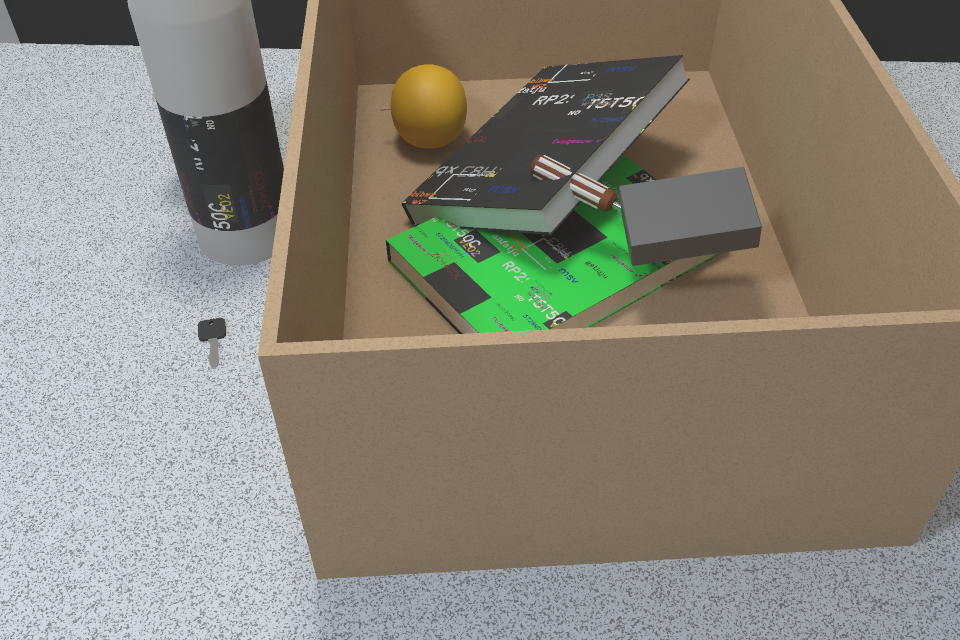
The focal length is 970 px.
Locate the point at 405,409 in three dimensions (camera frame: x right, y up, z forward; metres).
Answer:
(-0.040, -0.048, 0.517)

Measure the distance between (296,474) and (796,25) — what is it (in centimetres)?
54.7

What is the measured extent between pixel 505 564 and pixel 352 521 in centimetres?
11.2

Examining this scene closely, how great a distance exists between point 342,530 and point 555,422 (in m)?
0.161

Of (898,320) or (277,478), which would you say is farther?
(277,478)

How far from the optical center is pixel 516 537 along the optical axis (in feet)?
2.019

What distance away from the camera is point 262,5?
1.276 m

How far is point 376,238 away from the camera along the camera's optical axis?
2.862 feet

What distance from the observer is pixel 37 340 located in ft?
2.604

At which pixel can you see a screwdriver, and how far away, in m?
[577,183], 0.784 m

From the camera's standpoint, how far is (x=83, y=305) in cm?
82.2

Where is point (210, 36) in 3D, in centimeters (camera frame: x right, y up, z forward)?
(-19.5, 20.5, 70.0)

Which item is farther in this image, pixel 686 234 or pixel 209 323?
pixel 209 323

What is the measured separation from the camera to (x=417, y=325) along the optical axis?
0.796 meters

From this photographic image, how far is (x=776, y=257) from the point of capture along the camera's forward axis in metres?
0.848

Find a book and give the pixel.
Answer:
(555, 127)

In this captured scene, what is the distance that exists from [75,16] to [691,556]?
110.9 centimetres

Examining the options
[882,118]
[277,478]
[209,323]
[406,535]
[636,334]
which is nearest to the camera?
[636,334]

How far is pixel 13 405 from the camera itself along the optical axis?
2.447 feet
